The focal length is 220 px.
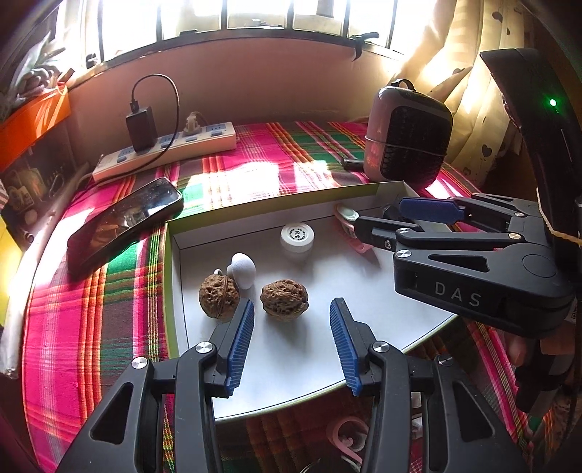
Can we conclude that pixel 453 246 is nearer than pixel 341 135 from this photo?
Yes

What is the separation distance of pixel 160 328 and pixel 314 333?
0.11m

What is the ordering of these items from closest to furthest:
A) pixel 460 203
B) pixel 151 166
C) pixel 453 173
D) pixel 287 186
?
pixel 460 203 < pixel 287 186 < pixel 151 166 < pixel 453 173

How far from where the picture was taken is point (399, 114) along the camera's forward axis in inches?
7.70

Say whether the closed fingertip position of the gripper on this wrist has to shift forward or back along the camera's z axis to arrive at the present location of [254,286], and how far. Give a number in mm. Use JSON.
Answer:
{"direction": "forward", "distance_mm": 35}

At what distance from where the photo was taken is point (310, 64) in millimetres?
373

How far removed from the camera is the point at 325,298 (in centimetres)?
16.3

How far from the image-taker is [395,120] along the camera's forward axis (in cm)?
20.2

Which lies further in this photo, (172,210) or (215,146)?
(215,146)

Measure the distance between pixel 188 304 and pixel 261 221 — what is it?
0.304 feet

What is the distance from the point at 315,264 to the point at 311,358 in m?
0.08

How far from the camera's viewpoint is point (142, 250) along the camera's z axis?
7.19 inches

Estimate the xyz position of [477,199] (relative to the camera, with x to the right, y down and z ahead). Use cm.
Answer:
(14.7, -3.8, 12.8)

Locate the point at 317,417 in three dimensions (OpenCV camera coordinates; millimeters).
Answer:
(16, 105, 108)

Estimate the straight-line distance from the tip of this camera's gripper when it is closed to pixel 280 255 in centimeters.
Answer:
6.2

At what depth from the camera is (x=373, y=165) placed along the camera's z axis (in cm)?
25.0

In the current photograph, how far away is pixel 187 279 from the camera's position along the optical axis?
0.540 ft

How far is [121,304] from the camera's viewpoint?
0.14 m

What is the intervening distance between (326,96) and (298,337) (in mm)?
517

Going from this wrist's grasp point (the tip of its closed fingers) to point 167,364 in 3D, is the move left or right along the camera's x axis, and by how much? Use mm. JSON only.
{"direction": "left", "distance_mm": 48}

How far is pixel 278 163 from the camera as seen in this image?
29.4cm

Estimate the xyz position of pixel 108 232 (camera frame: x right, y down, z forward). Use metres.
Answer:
(-0.195, -0.015, 0.181)

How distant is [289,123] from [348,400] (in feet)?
1.54

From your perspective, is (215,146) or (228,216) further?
(215,146)

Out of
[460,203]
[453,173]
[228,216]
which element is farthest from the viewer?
[453,173]

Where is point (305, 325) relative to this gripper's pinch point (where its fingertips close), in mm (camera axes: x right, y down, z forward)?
(10, 20, 18)

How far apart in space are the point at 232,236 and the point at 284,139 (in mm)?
244
